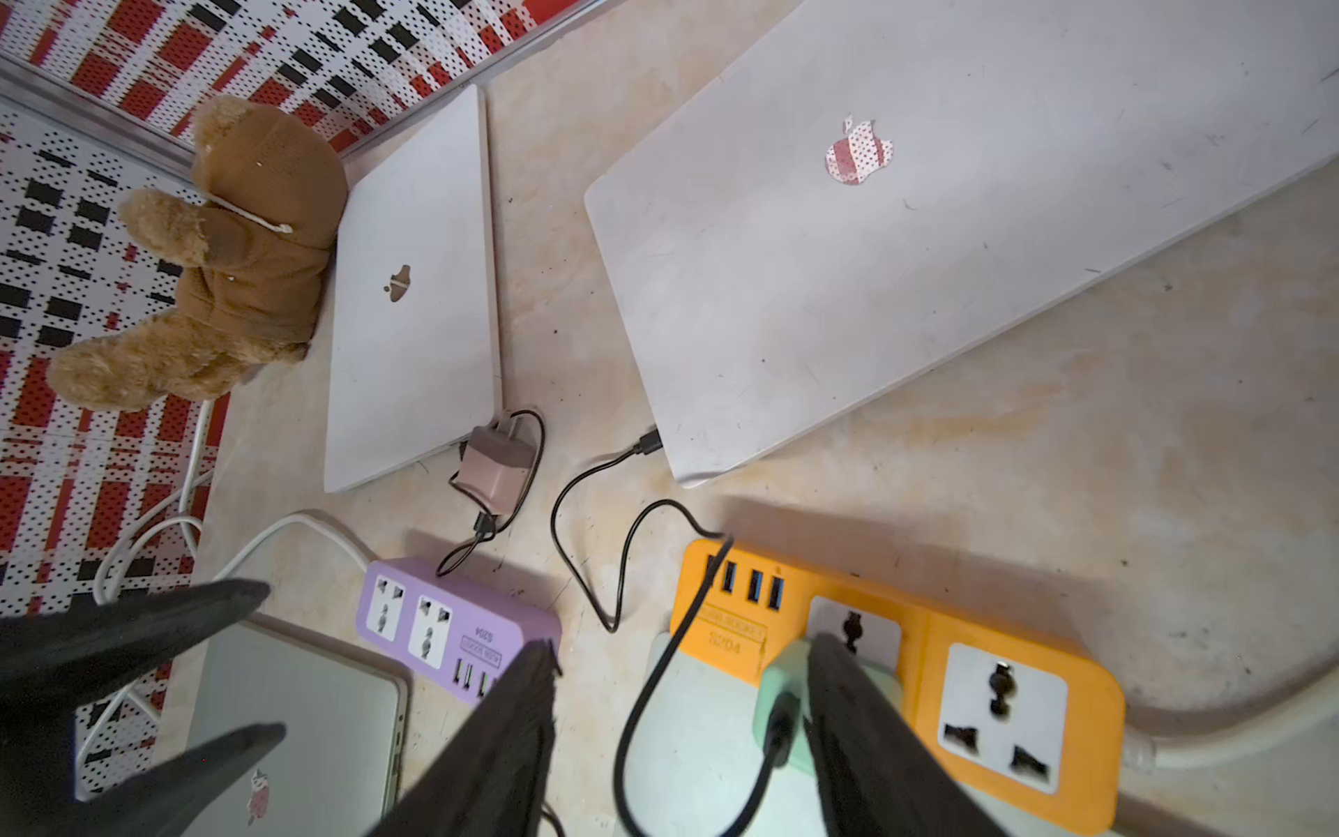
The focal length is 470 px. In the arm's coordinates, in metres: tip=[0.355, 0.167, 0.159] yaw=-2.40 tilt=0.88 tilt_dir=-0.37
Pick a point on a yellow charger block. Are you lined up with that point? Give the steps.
Yellow charger block: at (750, 620)
Going straight down, the gripper lands at: (810, 625)
Error right in the image ≈ -0.025 m
Error up in the image ≈ 0.000 m
Image right, in the arm's axes = (cos(yaw), sin(yaw)) = (cos(-2.40), sin(-2.40)) = (-0.737, -0.675)
Image up, in the arm's axes = (-sin(yaw), cos(yaw)) = (0.675, -0.737)
Move = error right · image right + error up · image up = -0.025 · (-0.737, -0.675) + 0.000 · (0.675, -0.737) = (0.018, 0.017) m
New position = tip + move = (0.355, 0.167) + (0.018, 0.017) = (0.373, 0.184) m
Distance to move = √(0.018² + 0.017²) = 0.025 m
Lined up (within 0.02 m)? 0.025 ≥ 0.02, so no
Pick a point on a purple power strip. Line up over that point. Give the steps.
Purple power strip: at (448, 626)
Going straight down, the gripper lands at: (810, 625)
Error right in the image ≈ -0.220 m
Error up in the image ≈ -0.012 m
Image right, in the arm's axes = (cos(yaw), sin(yaw)) = (cos(-2.40), sin(-2.40)) = (-0.737, -0.675)
Image up, in the arm's axes = (-sin(yaw), cos(yaw)) = (0.675, -0.737)
Move = error right · image right + error up · image up = -0.220 · (-0.737, -0.675) + (-0.012) · (0.675, -0.737) = (0.154, 0.157) m
New position = tip + move = (0.355, 0.167) + (0.154, 0.157) = (0.509, 0.324) m
Distance to move = √(0.154² + 0.157²) = 0.220 m
Lined up before moving (within 0.02 m)? 0.220 ≥ 0.02, so no
